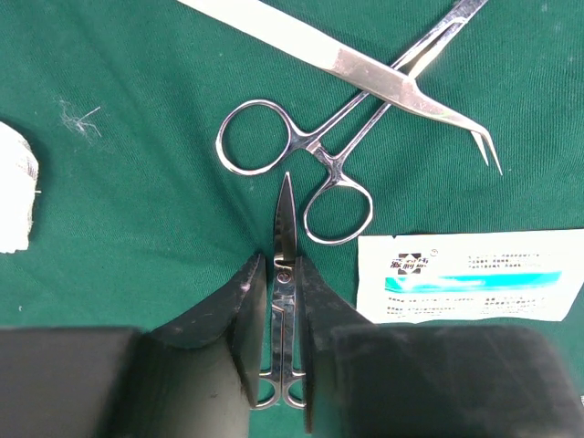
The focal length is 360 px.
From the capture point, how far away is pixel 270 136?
0.128m

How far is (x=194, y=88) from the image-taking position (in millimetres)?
121

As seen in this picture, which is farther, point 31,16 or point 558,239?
point 558,239

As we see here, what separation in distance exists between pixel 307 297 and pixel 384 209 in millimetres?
58

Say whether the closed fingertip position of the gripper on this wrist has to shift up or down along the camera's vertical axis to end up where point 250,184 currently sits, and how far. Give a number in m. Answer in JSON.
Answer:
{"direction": "up", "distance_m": 0.031}

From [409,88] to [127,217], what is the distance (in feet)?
0.387

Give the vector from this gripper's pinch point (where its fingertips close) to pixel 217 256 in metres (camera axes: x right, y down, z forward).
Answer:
(-0.027, -0.002, 0.004)

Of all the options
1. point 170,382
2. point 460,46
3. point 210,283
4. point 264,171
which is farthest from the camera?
point 210,283

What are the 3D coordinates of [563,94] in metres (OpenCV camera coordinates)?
(0.088, -0.042, 0.116)

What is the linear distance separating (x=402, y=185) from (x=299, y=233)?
4.4cm

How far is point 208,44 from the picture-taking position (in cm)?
11.4

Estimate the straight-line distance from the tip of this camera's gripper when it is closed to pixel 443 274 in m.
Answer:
0.069

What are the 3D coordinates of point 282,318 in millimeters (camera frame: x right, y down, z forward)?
(-5, 43, 164)

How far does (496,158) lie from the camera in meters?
0.127

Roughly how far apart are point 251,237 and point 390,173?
0.200 ft

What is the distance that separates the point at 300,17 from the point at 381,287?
0.109m

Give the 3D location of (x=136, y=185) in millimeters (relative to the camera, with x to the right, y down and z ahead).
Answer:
(-62, -15, 139)

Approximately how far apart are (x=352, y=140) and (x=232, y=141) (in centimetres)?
4.3

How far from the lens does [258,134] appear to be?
128mm

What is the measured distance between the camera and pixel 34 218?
0.148m

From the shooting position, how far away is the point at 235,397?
0.243 ft

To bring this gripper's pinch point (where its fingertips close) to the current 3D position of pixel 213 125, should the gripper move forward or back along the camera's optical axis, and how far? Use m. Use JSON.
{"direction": "back", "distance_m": 0.023}

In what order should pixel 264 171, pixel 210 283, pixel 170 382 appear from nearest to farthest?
pixel 170 382, pixel 264 171, pixel 210 283

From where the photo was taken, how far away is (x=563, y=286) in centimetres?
15.1

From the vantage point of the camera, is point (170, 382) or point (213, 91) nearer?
point (170, 382)

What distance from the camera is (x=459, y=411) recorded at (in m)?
0.029
